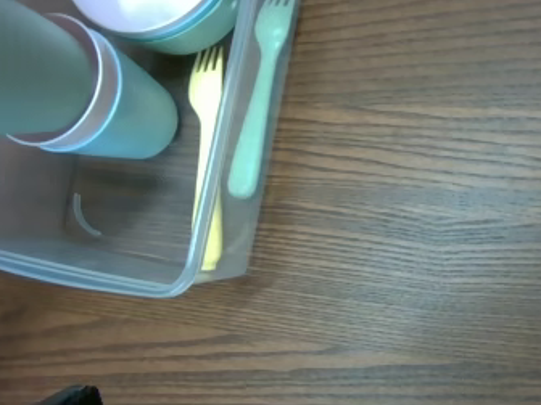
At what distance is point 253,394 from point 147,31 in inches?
9.74

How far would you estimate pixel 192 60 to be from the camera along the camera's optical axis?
0.406 meters

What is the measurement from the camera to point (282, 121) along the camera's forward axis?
0.377 metres

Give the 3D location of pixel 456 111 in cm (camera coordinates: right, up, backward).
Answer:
(12.2, 6.0, -33.3)

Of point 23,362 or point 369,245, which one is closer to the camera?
point 369,245

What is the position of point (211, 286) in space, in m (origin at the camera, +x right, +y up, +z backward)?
(-0.040, -0.060, -0.378)

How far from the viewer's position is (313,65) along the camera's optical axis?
374 mm

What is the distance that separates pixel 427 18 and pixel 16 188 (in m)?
0.300

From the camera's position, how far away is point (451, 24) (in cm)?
34.2

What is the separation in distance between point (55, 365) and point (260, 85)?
0.875 ft

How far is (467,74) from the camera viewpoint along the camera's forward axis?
333 mm

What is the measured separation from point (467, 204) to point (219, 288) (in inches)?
7.08

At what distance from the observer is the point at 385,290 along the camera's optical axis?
333mm

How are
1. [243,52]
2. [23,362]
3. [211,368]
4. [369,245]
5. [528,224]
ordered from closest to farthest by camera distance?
[243,52] < [528,224] < [369,245] < [211,368] < [23,362]

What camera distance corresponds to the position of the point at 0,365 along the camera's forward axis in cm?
43.2

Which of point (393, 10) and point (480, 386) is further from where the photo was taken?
point (393, 10)

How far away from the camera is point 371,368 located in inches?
12.94

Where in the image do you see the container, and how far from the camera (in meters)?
(76, 267), 0.305 meters
